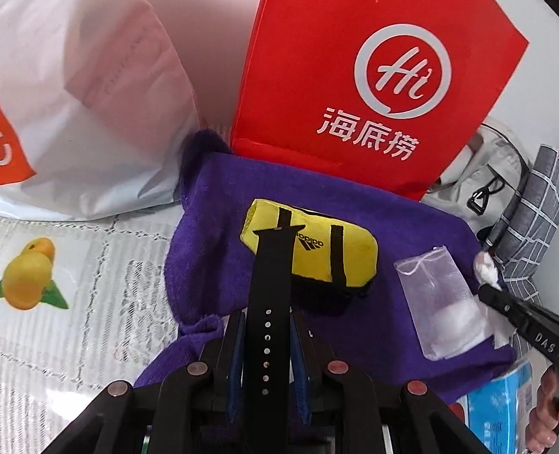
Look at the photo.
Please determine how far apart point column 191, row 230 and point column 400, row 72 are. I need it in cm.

Straight line: 19.4 centimeters.

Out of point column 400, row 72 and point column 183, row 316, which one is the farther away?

Point column 400, row 72, I'd say.

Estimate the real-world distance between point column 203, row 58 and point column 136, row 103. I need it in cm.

Roughly 15.7 centimeters in a straight line.

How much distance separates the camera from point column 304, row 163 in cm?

Point column 304, row 163 sits about 23.5 centimeters away.

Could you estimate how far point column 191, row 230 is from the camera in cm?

I'd say 16.8 centimeters.

